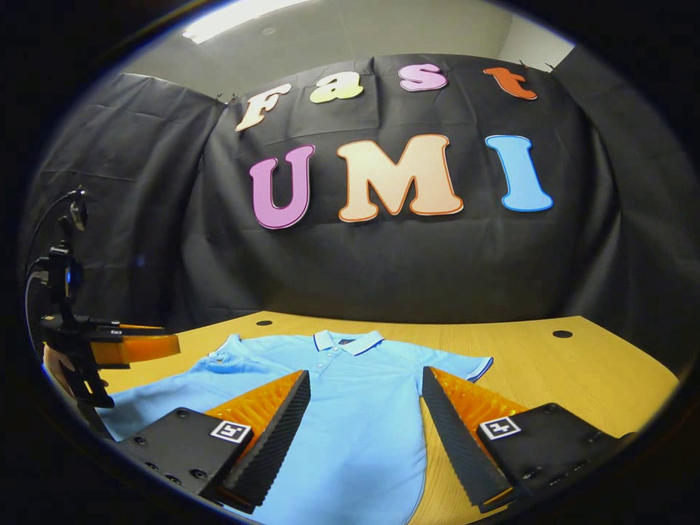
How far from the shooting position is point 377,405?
26.7cm

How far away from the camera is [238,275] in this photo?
0.838 metres

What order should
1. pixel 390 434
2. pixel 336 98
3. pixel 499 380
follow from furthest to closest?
pixel 336 98 → pixel 499 380 → pixel 390 434

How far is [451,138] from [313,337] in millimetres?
805

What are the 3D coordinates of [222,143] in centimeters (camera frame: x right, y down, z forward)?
(-63.7, -66.2, 87.6)

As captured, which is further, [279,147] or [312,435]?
[279,147]

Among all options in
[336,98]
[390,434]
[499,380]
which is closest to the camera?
[390,434]

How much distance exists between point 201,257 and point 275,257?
0.396 metres

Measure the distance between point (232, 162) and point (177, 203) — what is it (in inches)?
13.26

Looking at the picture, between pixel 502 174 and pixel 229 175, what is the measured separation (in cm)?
102.2

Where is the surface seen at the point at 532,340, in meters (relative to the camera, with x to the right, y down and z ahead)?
(0.436, 0.211, 0.403)

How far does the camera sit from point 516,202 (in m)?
0.546

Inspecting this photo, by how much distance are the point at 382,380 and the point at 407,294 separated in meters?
0.361

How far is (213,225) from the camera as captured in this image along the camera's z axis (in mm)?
852

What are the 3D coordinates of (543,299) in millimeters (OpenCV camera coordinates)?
(587, 124, 521)

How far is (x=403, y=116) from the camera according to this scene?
0.672 metres

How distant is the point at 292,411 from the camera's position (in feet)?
0.314

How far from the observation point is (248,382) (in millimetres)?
332

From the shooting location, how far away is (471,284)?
59.9 centimetres

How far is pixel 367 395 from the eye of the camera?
0.293 meters

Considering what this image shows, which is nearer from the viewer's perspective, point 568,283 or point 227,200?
point 568,283

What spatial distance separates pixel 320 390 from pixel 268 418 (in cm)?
27.8
